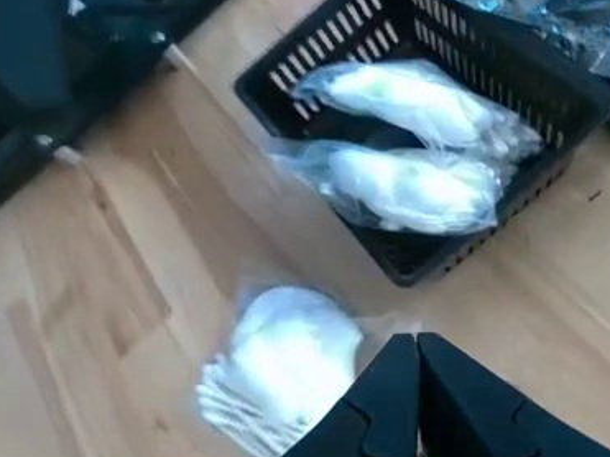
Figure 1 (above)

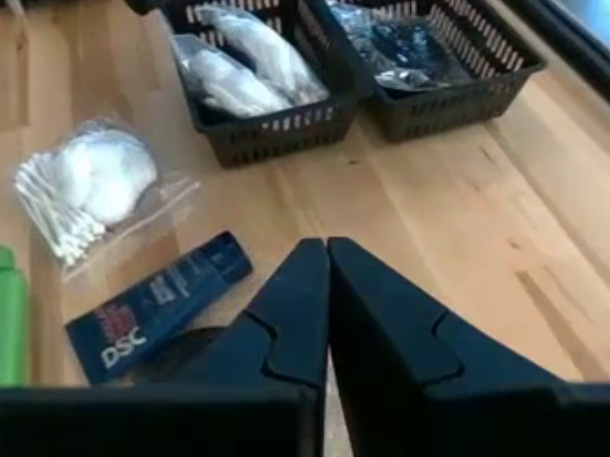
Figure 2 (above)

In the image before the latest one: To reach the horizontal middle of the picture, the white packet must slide left.
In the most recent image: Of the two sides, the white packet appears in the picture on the left.
